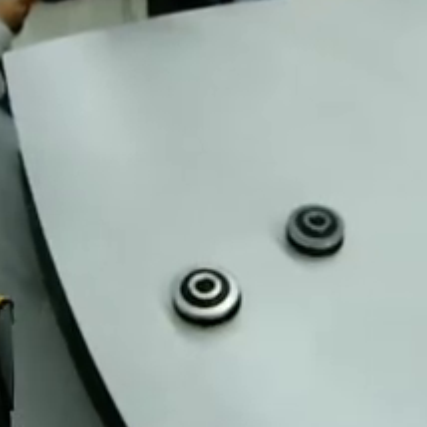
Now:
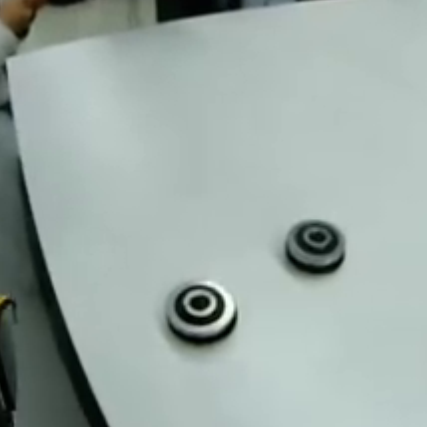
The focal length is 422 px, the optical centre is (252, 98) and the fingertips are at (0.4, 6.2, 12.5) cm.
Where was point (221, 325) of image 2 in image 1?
[225, 307]
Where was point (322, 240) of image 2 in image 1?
[321, 224]
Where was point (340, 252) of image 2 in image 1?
[339, 236]
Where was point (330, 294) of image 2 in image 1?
[330, 278]
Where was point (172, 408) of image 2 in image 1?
[179, 390]
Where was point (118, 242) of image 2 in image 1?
[121, 230]
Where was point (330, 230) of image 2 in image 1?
[329, 214]
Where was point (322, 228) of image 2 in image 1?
[321, 212]
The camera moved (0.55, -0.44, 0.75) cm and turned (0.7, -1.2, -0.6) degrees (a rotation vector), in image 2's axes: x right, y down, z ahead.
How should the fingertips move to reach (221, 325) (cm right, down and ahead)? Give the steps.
In image 1: (225, 307)
Lens distortion: too large to triangulate
Depth by eye ≈ 22.1 cm
Right of the camera ≈ -1.8 cm
Down from the camera ≈ 13.2 cm
Offset = (right, down, depth) - fingertips = (-1.8, 13.2, 22.1) - (0.4, 6.2, 12.5) = (-2.2, 7.0, 9.6) cm
Would closing now pinch that exact spot? no
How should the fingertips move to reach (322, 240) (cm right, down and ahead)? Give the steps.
In image 1: (321, 224)
Lens distortion: small
With the camera's turn undone = (321, 224) rotated by (-0.7, 1.2, 0.6) degrees = (329, 231)
Parallax in y = 231 - 240 = -9 px, too small to triangulate
Depth by eye ≈ 28.3 cm
Right of the camera ≈ 4.9 cm
Down from the camera ≈ 10.0 cm
Offset = (right, down, depth) - fingertips = (4.9, 10.0, 28.3) - (0.4, 6.2, 12.5) = (4.5, 3.8, 15.8) cm
Would closing now pinch that exact spot? no
